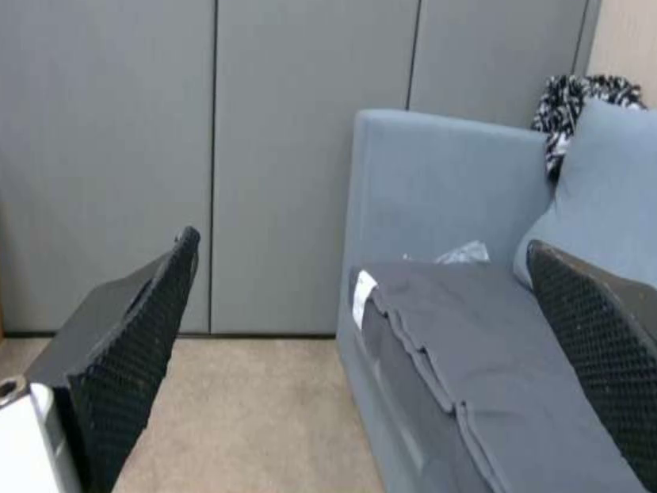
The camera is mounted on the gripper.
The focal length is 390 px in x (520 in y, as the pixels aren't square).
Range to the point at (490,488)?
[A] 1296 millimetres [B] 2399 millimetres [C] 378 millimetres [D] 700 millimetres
C
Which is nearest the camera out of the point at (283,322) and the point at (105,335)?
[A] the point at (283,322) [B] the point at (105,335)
B
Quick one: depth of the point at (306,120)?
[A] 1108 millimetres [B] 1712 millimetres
A
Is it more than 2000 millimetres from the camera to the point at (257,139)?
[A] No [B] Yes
A
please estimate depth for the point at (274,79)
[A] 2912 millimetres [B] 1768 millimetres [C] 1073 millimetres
C
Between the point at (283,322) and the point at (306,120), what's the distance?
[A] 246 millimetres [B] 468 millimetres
B
